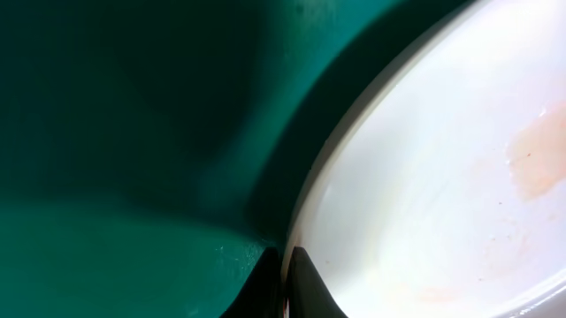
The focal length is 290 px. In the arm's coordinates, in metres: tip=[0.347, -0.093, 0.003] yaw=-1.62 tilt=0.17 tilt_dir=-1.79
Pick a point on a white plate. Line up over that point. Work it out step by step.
White plate: at (429, 230)
Spot straight below the gripper: (278, 245)
Error right in the image ≈ 0.058 m
Error up in the image ≈ 0.000 m
Image right, in the arm's axes = (cos(yaw), sin(yaw)) = (cos(-1.62), sin(-1.62)) = (-0.049, -0.999)
Image up, in the arm's axes = (-sin(yaw), cos(yaw)) = (0.999, -0.049)
Move = error right × image right + error up × image up = 0.058 × (-0.049, -0.999) + 0.000 × (0.999, -0.049) = (-0.003, -0.058) m
New position = tip + move = (0.347, -0.093) + (-0.003, -0.058) = (0.344, -0.151) m
Length of the move = √((-0.003)² + (-0.058)²) = 0.058 m
Already lined up (within 0.02 m)? 0.058 ≥ 0.02, so no
